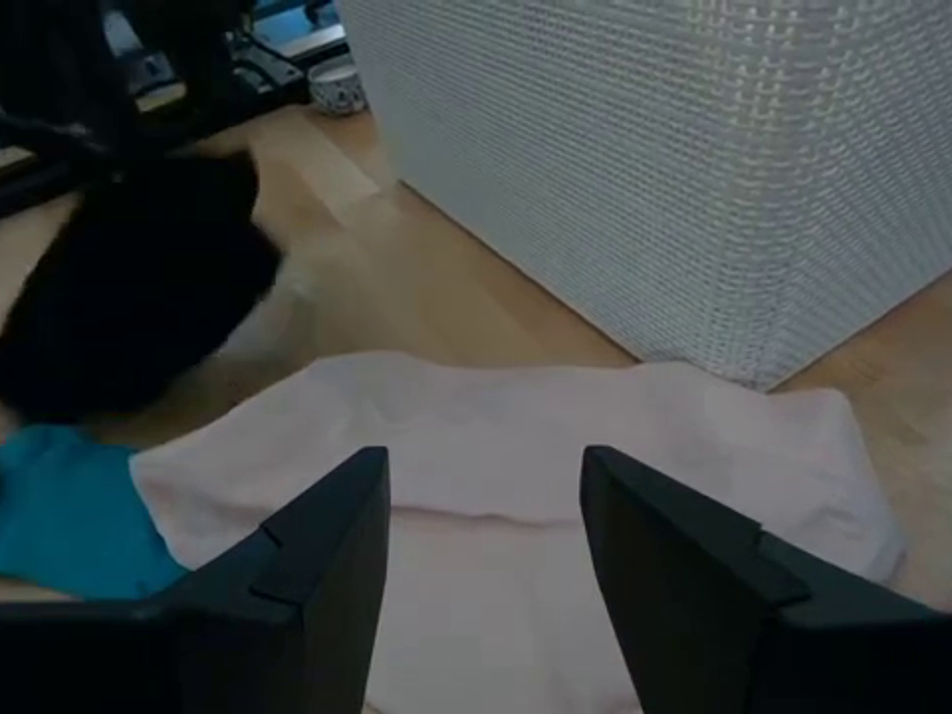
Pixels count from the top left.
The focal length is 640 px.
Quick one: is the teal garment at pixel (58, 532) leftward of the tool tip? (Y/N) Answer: Y.
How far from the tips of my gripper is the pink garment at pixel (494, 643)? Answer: Around 16.6 centimeters, I'd say.
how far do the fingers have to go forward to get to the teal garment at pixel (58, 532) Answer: The teal garment at pixel (58, 532): 17.0 centimeters.
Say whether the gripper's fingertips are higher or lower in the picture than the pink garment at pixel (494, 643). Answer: In the picture, the gripper's fingertips appear higher than the pink garment at pixel (494, 643).
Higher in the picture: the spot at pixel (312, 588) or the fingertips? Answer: In the picture, the fingertips appear higher than the spot at pixel (312, 588).
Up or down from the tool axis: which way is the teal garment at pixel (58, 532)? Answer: Shift down.
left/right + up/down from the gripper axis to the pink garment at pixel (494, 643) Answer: Move 1.8 centimeters right and 13.4 centimeters down.
